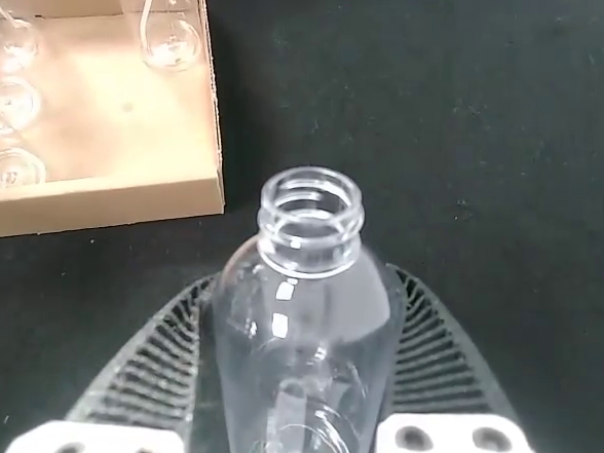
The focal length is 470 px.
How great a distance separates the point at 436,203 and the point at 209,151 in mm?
137

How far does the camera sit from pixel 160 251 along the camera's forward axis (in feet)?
0.84

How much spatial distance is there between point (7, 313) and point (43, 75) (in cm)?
14.5

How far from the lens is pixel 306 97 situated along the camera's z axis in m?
0.29

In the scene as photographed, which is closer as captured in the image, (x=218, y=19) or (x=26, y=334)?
(x=26, y=334)

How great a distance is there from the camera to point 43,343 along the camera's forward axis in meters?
0.24

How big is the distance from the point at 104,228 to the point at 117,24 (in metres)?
0.14

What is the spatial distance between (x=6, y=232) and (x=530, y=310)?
0.931 ft

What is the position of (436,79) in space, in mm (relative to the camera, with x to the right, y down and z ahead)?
(87, -95, 303)

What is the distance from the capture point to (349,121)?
0.951 feet

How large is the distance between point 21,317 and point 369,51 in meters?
0.26

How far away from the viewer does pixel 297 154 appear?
281mm

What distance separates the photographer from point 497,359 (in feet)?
0.81

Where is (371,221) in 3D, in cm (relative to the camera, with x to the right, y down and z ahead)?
(4.0, -0.3, 26.8)

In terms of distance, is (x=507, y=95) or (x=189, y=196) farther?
(x=507, y=95)

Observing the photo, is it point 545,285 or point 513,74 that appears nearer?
point 545,285

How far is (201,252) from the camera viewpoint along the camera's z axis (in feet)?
0.84

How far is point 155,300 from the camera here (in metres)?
0.25

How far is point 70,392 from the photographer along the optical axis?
0.756 feet

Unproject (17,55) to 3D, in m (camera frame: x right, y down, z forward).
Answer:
(-0.175, -0.105, 0.288)

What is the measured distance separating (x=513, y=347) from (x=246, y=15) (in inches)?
10.31
